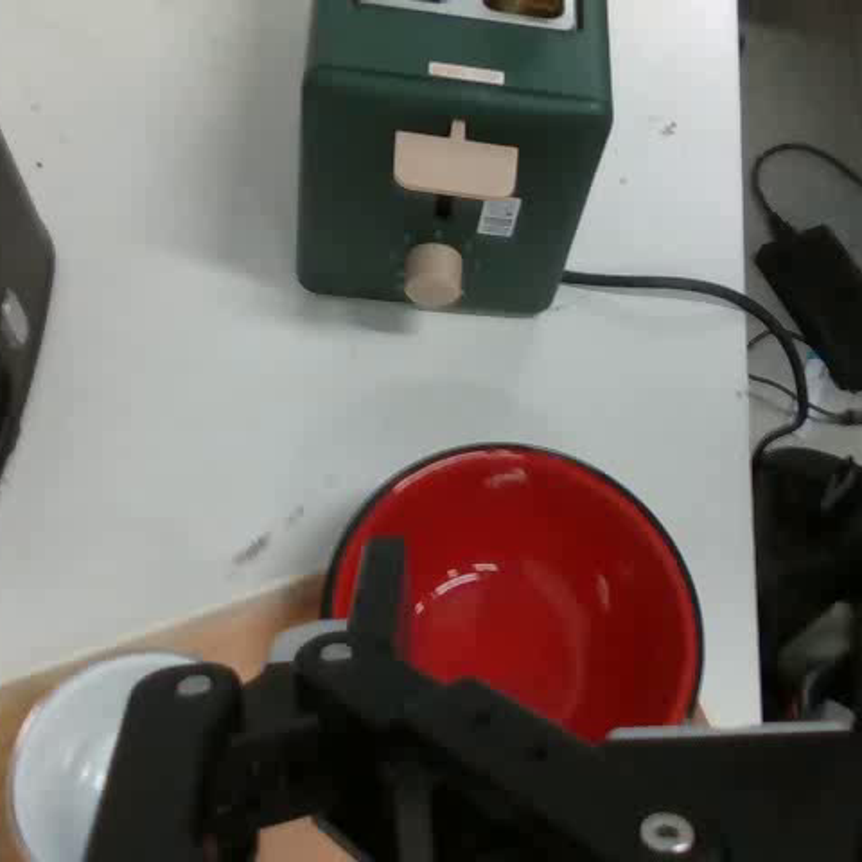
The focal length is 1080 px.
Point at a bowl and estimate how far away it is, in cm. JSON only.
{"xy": [552, 593], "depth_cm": 50.3}
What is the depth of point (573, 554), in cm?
49.7
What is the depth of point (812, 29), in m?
1.52
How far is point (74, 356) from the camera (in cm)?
52.8
